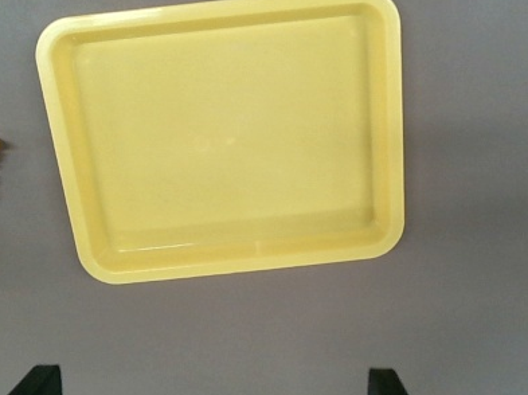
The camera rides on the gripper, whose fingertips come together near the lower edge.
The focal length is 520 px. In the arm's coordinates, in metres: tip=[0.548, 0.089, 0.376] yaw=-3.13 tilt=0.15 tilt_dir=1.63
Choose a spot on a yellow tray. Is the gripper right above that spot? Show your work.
Yellow tray: pixel (241, 136)
Spot straight below the gripper: (238, 154)
Offset right in the picture ≈ 0.003 m
Offset up in the picture ≈ 0.018 m
Picture right, in the arm's axes = (cos(yaw), sin(yaw)) = (cos(-3.13), sin(-3.13)) = (-1.000, -0.012)
Picture up, in the arm's axes = (-sin(yaw), cos(yaw)) = (0.012, -1.000)
Move = offset right · picture right + offset up · picture up = 0.003 · (-1.000, -0.012) + 0.018 · (0.012, -1.000) = (-0.003, -0.018) m
Goal = tip + move = (0.548, 0.089) + (-0.003, -0.018) = (0.545, 0.071) m
Length of the move = √((-0.003)² + (-0.018)²) = 0.018 m
Lined up (within 0.02 m)? 0.018 < 0.02, so yes
